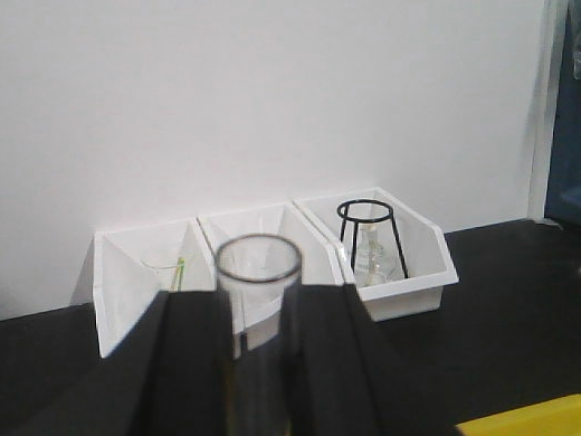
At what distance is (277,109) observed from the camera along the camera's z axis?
2.742ft

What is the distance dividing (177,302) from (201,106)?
2.360 feet

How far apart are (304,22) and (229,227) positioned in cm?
33.0

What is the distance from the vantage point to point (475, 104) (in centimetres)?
95.0

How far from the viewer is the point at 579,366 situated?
0.68m

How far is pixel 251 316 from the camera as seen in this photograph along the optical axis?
0.11m

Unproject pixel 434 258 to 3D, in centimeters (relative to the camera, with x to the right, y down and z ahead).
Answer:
(19.8, 5.6, 78.8)

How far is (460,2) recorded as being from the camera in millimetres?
872

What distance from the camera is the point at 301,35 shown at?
80.6 centimetres

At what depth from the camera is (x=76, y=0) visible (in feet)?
2.26

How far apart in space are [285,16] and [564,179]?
59.7cm

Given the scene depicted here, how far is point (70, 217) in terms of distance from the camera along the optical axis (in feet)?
2.59

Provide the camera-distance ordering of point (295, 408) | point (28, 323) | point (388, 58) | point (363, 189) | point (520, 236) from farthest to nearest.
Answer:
point (520, 236) > point (363, 189) > point (388, 58) > point (28, 323) > point (295, 408)

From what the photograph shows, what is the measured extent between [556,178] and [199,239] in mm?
664

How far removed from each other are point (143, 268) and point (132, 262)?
20 millimetres

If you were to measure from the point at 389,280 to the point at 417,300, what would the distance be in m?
0.07

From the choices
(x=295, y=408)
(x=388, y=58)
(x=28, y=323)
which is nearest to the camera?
(x=295, y=408)

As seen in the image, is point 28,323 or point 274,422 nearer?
point 274,422

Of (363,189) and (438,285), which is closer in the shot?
(438,285)

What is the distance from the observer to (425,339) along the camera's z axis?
73.9 centimetres

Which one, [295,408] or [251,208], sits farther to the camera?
[251,208]

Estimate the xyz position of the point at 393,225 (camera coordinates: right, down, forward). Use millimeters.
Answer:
(151, 10, 825)

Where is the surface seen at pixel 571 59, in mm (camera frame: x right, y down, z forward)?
(445, -252, 904)
